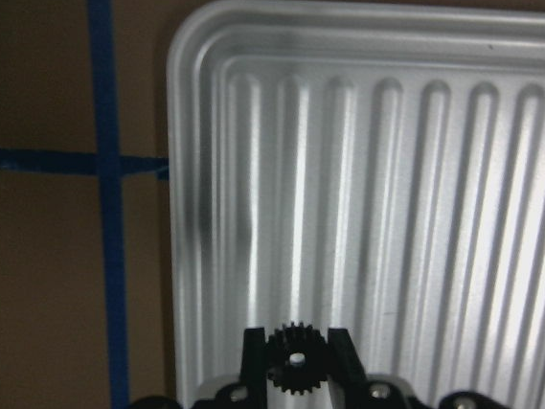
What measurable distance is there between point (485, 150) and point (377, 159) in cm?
4.6

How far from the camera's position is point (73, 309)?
0.695ft

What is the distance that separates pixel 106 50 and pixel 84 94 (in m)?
0.021

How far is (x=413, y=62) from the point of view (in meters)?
0.184

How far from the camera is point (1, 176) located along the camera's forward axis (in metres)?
0.195

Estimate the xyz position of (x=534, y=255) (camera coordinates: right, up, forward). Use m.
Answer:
(0.120, -0.023, 0.207)

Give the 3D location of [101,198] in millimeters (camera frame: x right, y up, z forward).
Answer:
(-77, 3, 198)

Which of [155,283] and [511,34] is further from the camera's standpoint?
[155,283]

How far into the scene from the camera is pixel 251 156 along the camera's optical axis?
0.193 meters

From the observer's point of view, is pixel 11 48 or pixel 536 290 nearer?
pixel 11 48

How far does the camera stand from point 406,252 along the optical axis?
0.206 meters

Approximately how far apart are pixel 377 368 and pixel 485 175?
0.342ft

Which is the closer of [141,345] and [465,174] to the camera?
[465,174]

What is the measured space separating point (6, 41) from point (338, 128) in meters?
0.143

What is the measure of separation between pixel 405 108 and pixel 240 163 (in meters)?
0.074

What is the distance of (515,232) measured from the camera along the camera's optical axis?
20.4cm

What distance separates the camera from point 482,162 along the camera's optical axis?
0.196m

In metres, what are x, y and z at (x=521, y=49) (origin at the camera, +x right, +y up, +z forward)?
(0.102, 0.064, 0.183)

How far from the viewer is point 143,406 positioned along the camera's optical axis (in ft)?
0.347

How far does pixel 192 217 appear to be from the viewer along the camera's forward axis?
19.7 centimetres

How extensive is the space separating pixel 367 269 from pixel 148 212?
0.103 m
